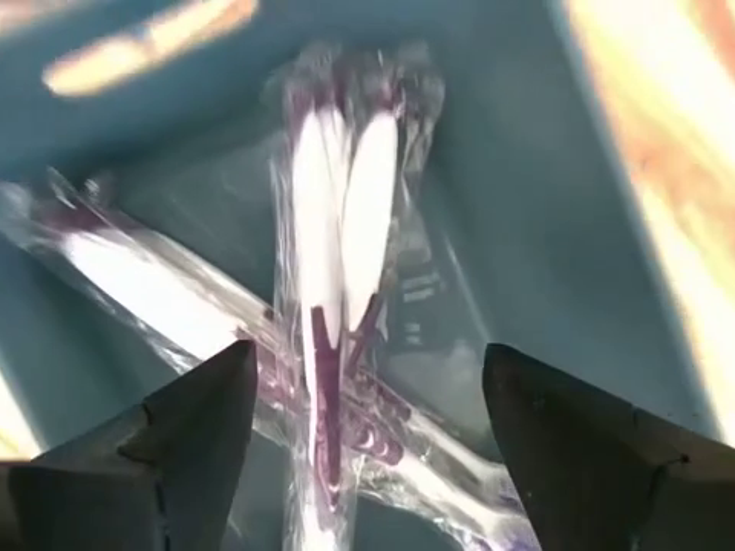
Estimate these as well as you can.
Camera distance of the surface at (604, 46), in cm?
17.5 cm
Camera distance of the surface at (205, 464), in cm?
7.2 cm
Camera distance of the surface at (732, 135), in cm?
18.3 cm
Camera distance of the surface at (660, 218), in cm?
18.3 cm
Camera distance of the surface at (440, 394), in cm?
17.2 cm
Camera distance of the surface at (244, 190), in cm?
16.2 cm
